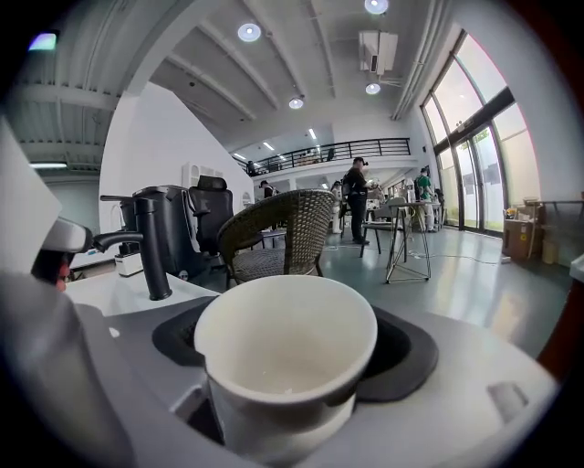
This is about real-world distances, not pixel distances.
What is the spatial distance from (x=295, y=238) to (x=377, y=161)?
592.0 cm

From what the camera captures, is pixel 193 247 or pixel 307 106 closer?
pixel 193 247

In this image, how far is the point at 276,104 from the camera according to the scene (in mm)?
5119

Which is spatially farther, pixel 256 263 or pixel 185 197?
pixel 185 197

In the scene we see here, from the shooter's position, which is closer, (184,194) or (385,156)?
(184,194)

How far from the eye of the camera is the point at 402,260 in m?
1.378

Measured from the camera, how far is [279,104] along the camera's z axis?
16.753ft

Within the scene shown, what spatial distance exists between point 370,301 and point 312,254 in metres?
0.679

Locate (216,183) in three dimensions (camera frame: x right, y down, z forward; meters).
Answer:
(-0.819, -0.538, 1.435)

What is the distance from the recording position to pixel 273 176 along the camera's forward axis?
6.217 m

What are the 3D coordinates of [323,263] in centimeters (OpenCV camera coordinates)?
(42.7, 40.7, 163.8)

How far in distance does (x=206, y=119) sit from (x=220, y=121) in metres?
0.753

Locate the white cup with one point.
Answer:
[285, 366]

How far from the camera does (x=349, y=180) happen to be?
2.241 meters

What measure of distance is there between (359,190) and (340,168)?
3588mm

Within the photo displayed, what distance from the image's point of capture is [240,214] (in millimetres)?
386

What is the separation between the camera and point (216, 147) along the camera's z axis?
3.137m

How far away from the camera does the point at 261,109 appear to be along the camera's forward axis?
5.402 m
